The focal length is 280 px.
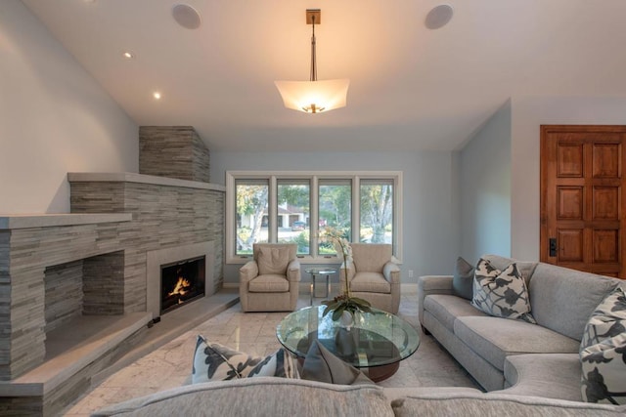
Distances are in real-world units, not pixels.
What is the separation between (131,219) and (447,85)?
385 cm

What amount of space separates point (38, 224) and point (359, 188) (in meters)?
3.92

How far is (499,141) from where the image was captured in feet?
12.0

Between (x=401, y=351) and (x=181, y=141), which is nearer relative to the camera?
(x=401, y=351)

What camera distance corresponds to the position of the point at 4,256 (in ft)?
6.18

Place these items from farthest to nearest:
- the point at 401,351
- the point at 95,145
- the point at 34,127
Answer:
the point at 95,145, the point at 34,127, the point at 401,351

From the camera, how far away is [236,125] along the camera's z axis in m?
4.06

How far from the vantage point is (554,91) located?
3311 millimetres

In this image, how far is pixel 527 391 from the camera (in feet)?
4.62

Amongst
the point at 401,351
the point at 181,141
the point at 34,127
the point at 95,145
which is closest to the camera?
the point at 401,351

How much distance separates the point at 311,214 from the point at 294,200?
14.9 inches

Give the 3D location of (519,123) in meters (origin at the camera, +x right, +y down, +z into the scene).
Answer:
(2.53, -1.04, 3.44)

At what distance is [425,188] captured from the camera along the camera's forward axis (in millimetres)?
4691

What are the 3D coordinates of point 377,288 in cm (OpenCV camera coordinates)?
(82, 103, 361)

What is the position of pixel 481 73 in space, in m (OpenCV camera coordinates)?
(1.87, -1.49, 3.11)

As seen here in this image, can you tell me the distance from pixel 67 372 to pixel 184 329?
1219 millimetres

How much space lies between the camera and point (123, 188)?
294 cm

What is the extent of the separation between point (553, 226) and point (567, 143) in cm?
104

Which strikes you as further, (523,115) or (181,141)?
(181,141)

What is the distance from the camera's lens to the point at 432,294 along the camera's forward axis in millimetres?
3043

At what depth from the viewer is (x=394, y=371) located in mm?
2148

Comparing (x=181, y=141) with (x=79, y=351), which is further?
(x=181, y=141)

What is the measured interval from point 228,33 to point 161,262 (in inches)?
104
